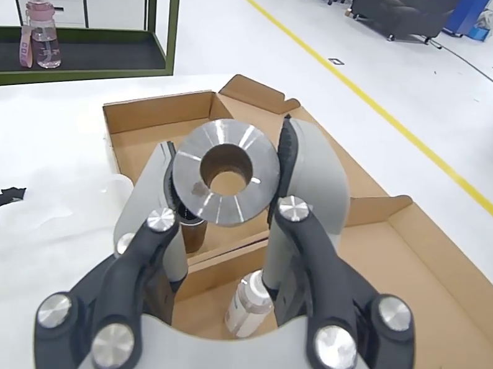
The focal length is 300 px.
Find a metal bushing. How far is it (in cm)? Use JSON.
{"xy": [221, 145], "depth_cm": 11.2}
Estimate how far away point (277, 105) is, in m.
0.689
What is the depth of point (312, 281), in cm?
7.2
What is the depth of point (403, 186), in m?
1.505
